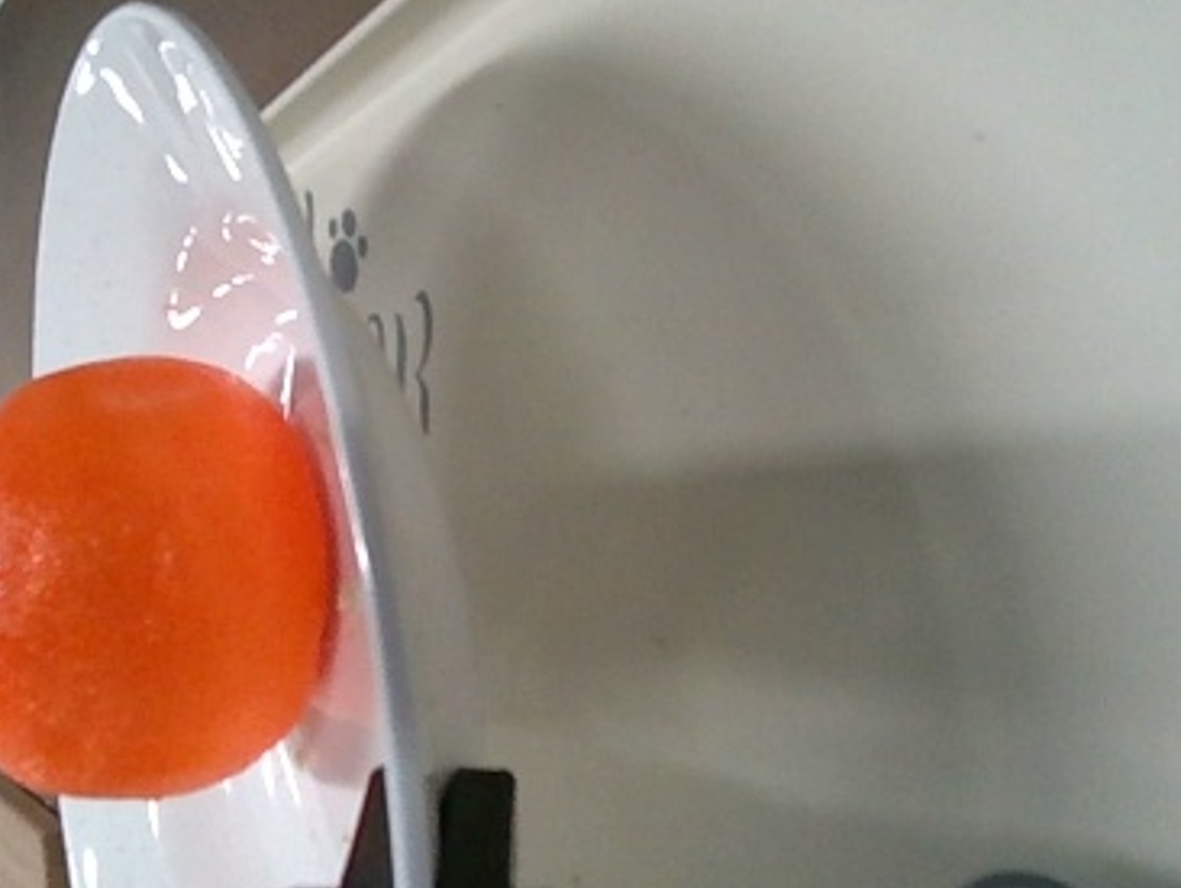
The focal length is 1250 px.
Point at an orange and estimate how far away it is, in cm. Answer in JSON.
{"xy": [140, 589], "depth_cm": 19.3}
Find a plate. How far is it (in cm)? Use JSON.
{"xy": [175, 250], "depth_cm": 24.3}
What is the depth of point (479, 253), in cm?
24.3
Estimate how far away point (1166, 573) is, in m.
0.13
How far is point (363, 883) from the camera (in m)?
0.13
